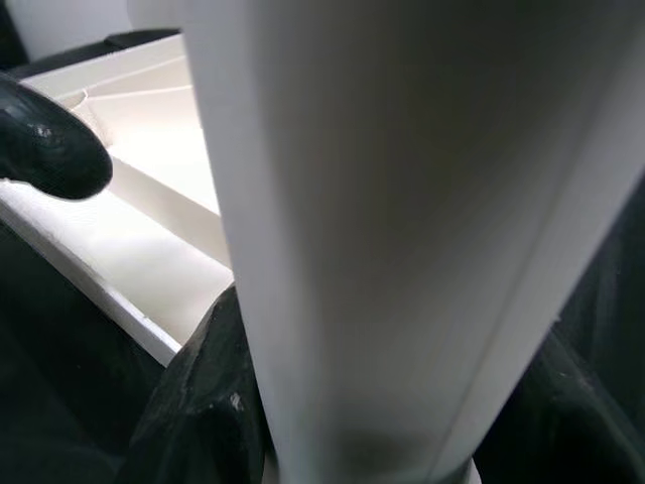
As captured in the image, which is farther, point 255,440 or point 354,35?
point 255,440

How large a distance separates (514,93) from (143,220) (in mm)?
224

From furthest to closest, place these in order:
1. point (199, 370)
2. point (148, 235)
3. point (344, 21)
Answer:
point (148, 235) → point (199, 370) → point (344, 21)

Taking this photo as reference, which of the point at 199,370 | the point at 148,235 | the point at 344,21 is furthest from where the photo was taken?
the point at 148,235

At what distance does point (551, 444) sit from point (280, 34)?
0.208ft

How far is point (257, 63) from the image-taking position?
1.67 inches

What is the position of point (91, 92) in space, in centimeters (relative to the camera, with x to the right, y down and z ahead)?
(-16.4, -10.3, 28.9)

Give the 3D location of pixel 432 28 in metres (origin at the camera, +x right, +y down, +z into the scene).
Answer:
(0.010, -0.019, 0.038)

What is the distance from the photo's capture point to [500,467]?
0.061 meters

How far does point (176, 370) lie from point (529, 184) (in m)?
0.055

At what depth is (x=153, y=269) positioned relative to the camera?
19.8 centimetres

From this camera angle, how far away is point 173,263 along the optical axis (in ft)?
0.666

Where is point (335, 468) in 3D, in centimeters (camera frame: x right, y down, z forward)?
(0.2, 3.5, 6.2)

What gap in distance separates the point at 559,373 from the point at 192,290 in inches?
6.24

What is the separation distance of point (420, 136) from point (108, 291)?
137 millimetres

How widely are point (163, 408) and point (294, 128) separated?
43 mm

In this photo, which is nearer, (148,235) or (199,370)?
(199,370)

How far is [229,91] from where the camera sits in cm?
4.6

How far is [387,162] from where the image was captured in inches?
1.76

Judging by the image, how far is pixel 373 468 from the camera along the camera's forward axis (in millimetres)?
61

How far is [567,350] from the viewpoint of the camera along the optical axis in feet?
0.203

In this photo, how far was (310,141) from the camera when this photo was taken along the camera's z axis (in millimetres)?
45
